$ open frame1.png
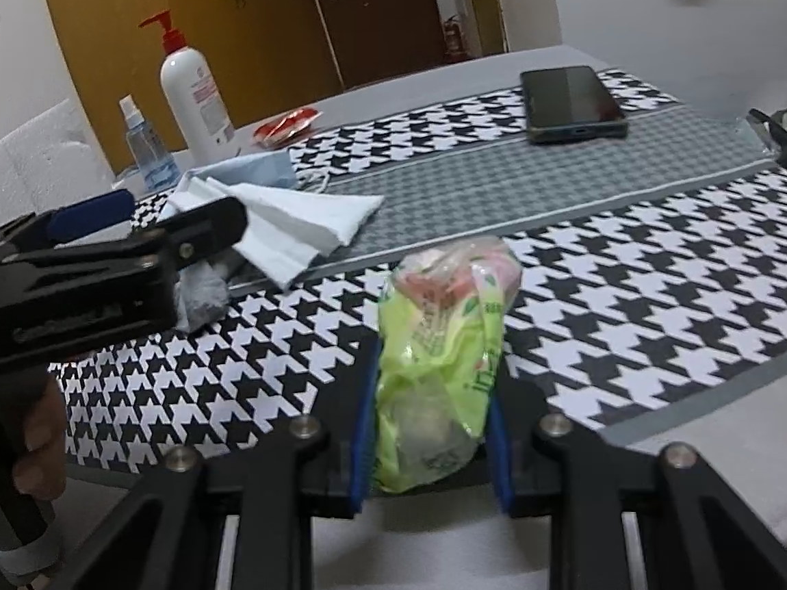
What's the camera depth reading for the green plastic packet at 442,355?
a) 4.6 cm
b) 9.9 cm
b
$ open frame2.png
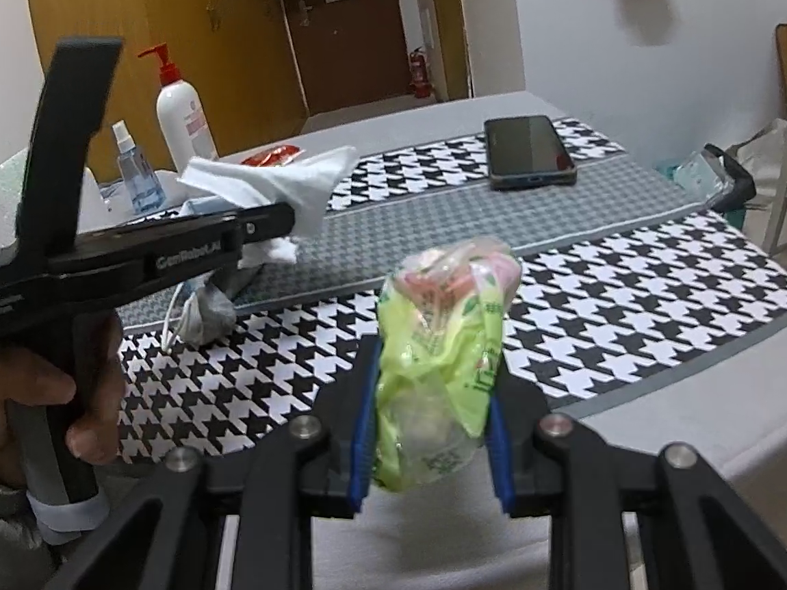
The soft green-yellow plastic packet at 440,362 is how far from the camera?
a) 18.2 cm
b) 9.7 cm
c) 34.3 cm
b
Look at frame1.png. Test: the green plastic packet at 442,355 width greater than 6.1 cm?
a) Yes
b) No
b
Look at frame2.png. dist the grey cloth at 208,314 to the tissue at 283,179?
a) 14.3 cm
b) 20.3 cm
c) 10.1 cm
c
